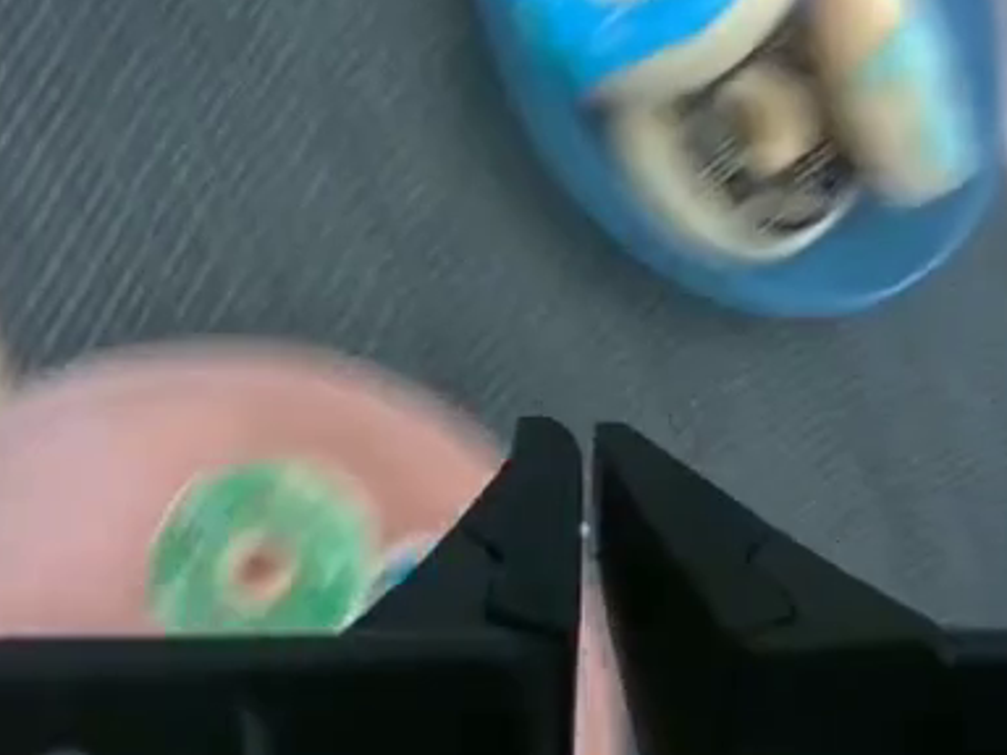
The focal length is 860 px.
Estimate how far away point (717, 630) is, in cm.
6.2
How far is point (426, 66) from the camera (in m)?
0.246
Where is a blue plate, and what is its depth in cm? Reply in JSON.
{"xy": [887, 245], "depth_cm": 27.8}
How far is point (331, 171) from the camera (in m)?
0.231
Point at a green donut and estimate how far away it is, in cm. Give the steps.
Position in the image: (266, 554)
Endpoints: (153, 547), (373, 547)
Size in pixels = 373 − 153 = 220 px
Real size ≈ 4.9 cm
Depth = focal length × real size / size in pixels = 860 × 4.9 / 220 = 19.2 cm
